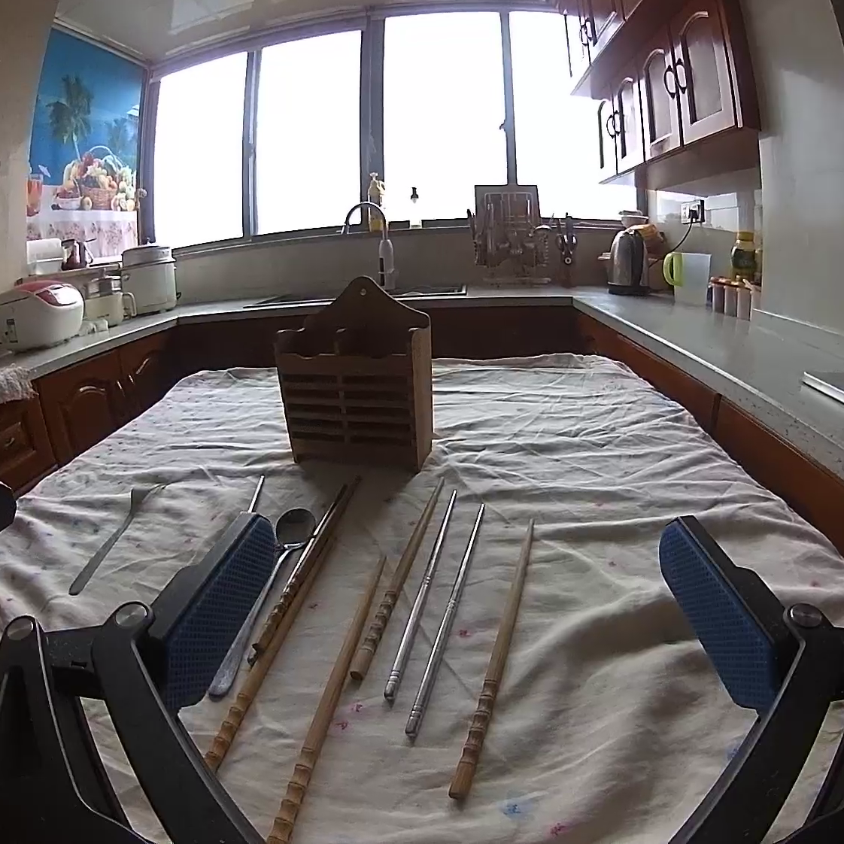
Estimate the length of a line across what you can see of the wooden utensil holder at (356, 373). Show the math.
Actual size ≈ 18.9 cm
Edge pixels: (351, 281), (355, 462)
Apparent size = √((355 − 351)² + (462 − 281)²) = 181 px
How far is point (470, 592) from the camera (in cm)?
27.7
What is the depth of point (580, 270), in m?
1.866
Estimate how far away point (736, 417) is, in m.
0.520
